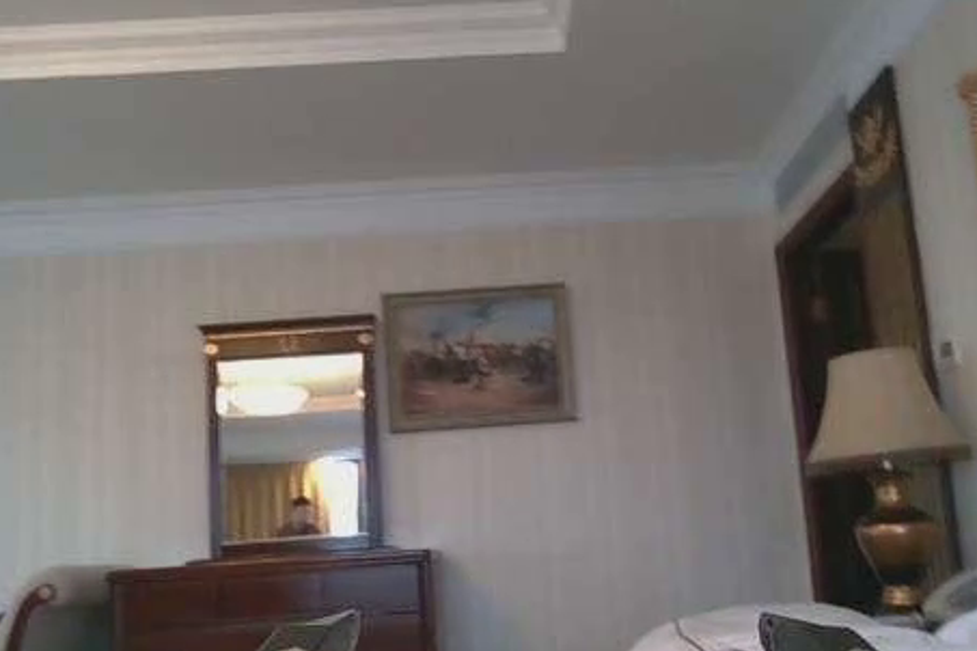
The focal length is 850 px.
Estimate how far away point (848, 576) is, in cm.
315.2
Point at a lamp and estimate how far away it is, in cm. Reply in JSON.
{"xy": [883, 427], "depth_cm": 211.9}
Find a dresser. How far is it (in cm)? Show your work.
Pixel: (177, 613)
Edges: (114, 622), (431, 613)
Apparent span = √((431 − 114)² + (622 − 613)²) = 317 px
Actual span ≈ 106.8 cm
Depth = focal length × actual span ÷ apparent span = 850 × 106.8 ÷ 317 = 286.4 cm
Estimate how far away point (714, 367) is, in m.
3.466
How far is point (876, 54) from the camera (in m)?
2.552
